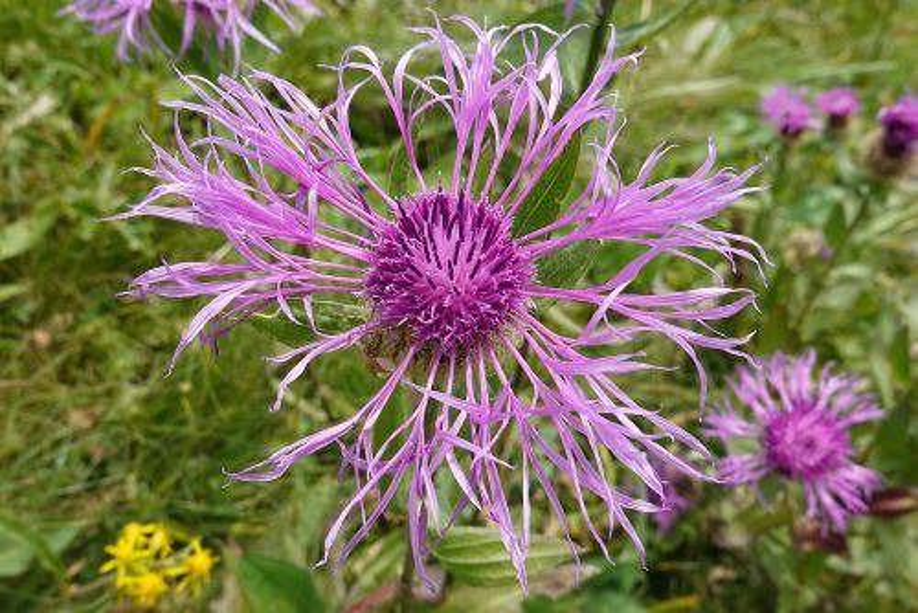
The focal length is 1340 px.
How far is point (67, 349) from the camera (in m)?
0.205
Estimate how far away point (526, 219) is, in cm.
14.5
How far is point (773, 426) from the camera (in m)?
0.206
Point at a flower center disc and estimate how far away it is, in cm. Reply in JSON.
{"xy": [448, 270], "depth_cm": 14.2}
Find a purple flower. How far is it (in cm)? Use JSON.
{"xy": [454, 276], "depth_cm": 14.2}
